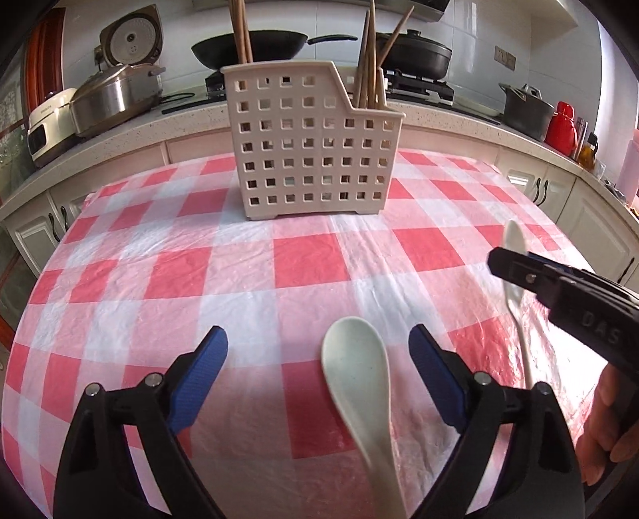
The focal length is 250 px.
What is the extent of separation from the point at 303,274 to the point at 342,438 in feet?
0.39

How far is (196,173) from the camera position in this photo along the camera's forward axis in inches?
13.01

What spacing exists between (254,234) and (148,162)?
0.33 metres

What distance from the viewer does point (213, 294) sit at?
171mm

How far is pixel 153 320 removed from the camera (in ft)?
0.49

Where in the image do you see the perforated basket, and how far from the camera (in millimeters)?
[312,148], 190 millimeters

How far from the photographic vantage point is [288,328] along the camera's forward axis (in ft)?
0.50

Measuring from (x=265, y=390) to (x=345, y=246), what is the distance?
0.13m

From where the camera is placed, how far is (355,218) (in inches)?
9.49

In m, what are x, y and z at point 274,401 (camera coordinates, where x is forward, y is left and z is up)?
(0.119, 0.024, -0.076)

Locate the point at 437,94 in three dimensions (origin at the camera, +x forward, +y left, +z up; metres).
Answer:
(0.517, -0.336, 0.475)

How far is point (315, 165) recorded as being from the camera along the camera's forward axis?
0.20m

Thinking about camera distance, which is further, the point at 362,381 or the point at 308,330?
the point at 308,330

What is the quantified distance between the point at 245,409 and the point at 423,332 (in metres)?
0.10

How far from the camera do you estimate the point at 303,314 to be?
0.16 metres

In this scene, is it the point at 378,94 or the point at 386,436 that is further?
the point at 378,94

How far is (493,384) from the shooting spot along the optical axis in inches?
2.38

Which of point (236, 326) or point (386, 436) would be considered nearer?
point (386, 436)
